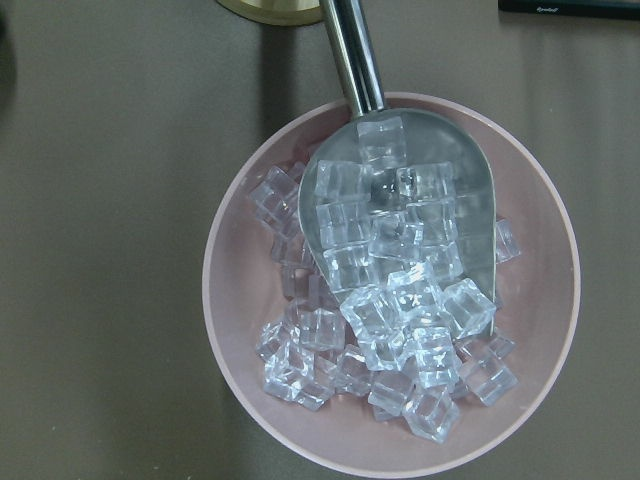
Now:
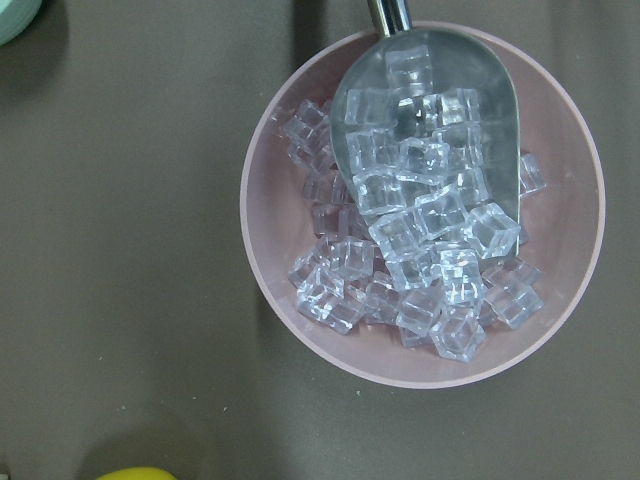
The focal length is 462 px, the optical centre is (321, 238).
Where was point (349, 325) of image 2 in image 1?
[319, 401]
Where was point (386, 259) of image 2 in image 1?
[358, 337]
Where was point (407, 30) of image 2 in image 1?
[381, 109]
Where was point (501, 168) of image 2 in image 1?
[476, 243]
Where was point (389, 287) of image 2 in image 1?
[361, 360]
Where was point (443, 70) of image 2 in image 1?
[417, 142]
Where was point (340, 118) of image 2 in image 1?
[310, 188]
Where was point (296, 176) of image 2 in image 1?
[264, 238]
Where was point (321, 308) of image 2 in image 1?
[290, 386]
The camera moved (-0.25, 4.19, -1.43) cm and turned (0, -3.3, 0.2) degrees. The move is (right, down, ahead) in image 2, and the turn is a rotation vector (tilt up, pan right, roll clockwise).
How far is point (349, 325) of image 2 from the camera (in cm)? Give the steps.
Match in image 1: (319, 401)
Lens distortion: small
Without the rotation = (319, 401) rotated by (0, 3.3, -0.2) degrees = (346, 401)
Shift in y = 401 - 325 = 76 px
Pixels from centre = 401 - 238 = 163 px
Depth = (focal length * move down - pixels from centre * move ahead) / shift = (462 * 4.19 - 163 * (-1.43)) / 76 = (1935.78 - (-233.09)) / 76 = 2168.87 / 76 = 28.5 cm
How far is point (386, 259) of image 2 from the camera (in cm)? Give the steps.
Match in image 1: (358, 337)
Lens distortion: small
Without the rotation = (358, 337) rotated by (0, 3.3, -0.2) degrees = (385, 337)
Shift in y = 337 - 259 = 78 px
Pixels from centre = 337 - 238 = 99 px
Depth = (focal length * move down - pixels from centre * move ahead) / shift = (462 * 4.19 - 99 * (-1.43)) / 78 = (1935.78 - (-141.57)) / 78 = 2077.35 / 78 = 26.6 cm
